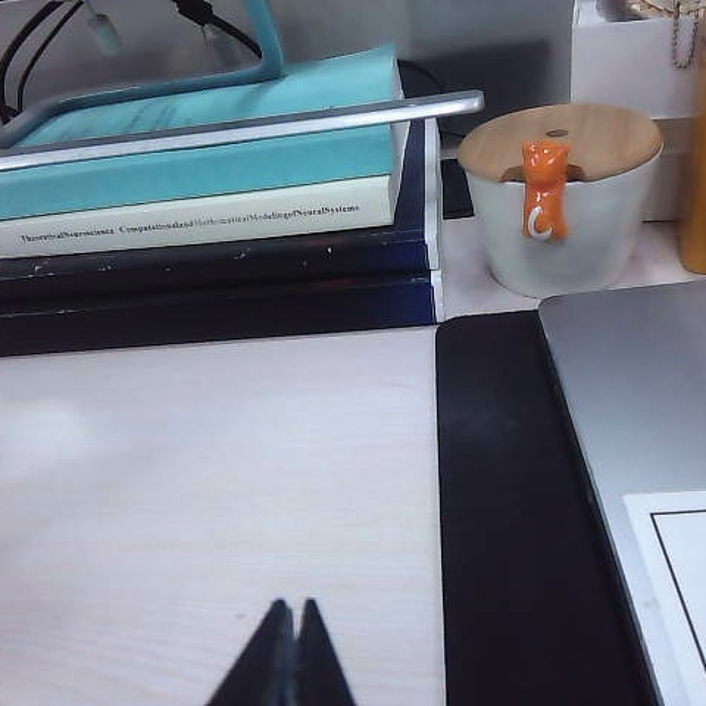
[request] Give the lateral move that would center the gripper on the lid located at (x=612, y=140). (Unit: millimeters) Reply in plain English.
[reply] Something like 131 millimeters right.
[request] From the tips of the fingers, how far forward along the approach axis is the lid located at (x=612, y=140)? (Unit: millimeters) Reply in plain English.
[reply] The lid located at (x=612, y=140): 293 millimeters.
